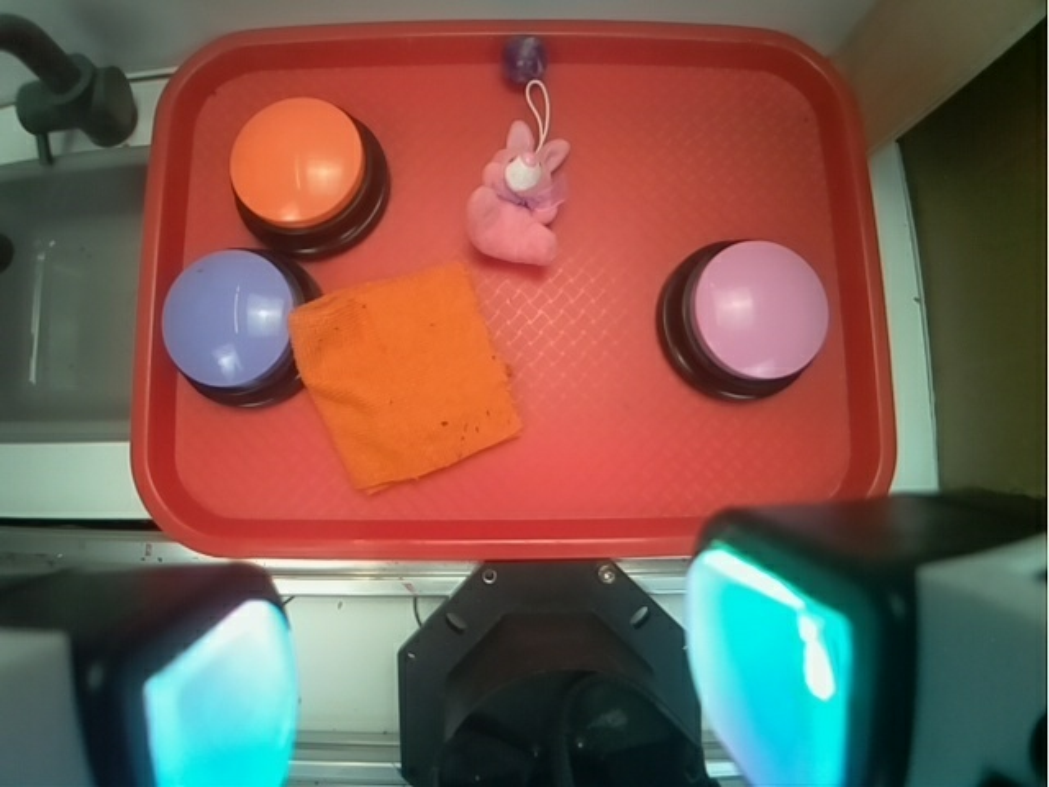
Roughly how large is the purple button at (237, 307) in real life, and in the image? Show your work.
True size ≈ 7.8 cm
Edges: (220, 401), (249, 250)
Size in pixels = sqrt((249 - 220)^2 + (401 - 250)^2) = 154 px
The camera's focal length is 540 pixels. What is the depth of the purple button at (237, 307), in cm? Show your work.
Depth = focal length * true size / size in pixels = 540 * 7.8 / 154 = 27.4 cm
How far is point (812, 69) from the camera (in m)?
0.305
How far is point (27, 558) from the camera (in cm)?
28.4
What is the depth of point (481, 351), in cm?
27.3
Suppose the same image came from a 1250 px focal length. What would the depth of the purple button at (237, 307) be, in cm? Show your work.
Depth = focal length * true size / size in pixels = 1250 * 7.8 / 154 = 63.3 cm
